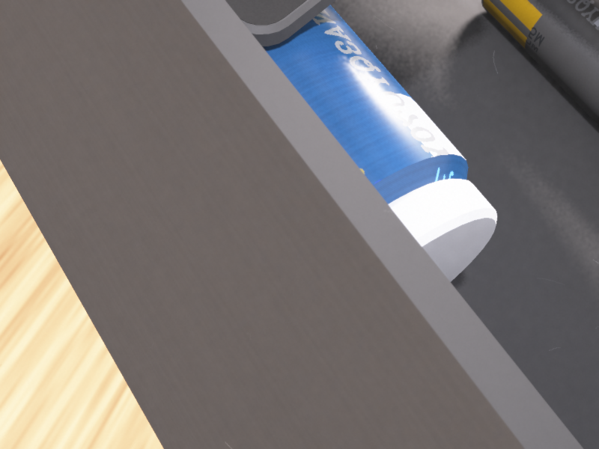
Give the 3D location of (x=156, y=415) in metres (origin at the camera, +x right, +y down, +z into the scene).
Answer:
(-0.041, 0.054, 0.213)

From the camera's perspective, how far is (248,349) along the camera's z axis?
0.537ft

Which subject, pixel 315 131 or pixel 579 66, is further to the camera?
pixel 579 66

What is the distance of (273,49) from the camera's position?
218 millimetres

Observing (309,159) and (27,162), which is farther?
(27,162)

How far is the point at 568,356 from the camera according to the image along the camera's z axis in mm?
294

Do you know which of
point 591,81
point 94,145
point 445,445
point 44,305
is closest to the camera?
point 445,445

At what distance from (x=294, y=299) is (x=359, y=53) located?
108 mm

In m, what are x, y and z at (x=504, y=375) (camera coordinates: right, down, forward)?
(0.032, 0.024, 0.118)

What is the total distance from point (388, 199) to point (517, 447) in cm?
9.9

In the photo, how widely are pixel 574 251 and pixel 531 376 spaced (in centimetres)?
8.1

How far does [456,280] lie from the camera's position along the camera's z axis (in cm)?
29.7

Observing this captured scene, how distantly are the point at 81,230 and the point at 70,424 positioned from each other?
0.06 m

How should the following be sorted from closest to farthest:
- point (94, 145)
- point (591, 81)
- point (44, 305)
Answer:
point (94, 145) → point (44, 305) → point (591, 81)

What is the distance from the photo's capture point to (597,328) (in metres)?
0.31

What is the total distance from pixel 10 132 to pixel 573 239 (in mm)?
243

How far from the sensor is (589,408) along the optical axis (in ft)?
0.92

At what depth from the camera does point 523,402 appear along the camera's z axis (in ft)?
0.38

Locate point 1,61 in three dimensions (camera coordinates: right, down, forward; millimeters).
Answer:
(-92, -50, 231)

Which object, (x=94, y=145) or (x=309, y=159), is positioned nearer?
(x=309, y=159)

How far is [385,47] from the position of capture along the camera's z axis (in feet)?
1.26

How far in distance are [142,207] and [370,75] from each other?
0.08 meters

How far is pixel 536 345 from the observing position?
0.29m
